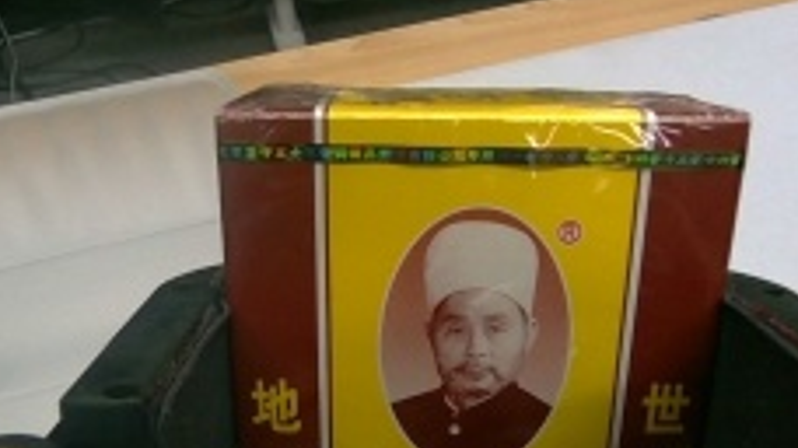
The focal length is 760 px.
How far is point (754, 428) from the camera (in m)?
0.078
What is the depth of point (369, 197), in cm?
7.8
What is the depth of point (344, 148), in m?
0.077
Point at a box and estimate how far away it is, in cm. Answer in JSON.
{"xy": [477, 232], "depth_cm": 7.9}
